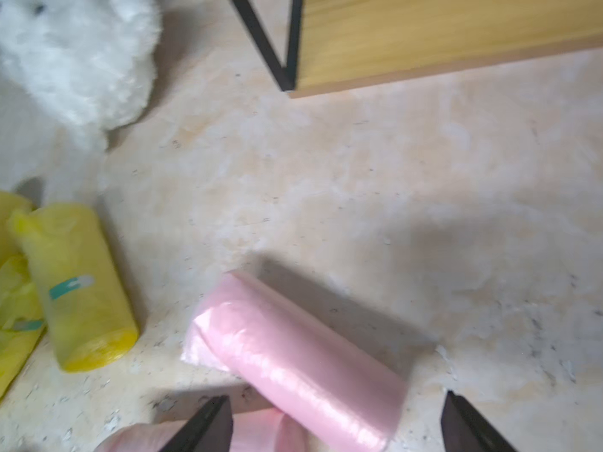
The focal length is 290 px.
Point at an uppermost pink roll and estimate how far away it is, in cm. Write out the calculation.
Position in the image: (254, 336)
Opposite edges: (199, 307), (396, 428)
Span in pixels = √((396 − 199)² + (428 − 307)²) = 231 px
True span ≈ 13.0 cm
Distance = focal length × true span / span in pixels = 290 × 13.0 / 231 = 16.3 cm
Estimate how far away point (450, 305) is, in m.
0.18
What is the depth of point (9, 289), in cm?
23.6
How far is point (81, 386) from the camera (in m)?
0.25
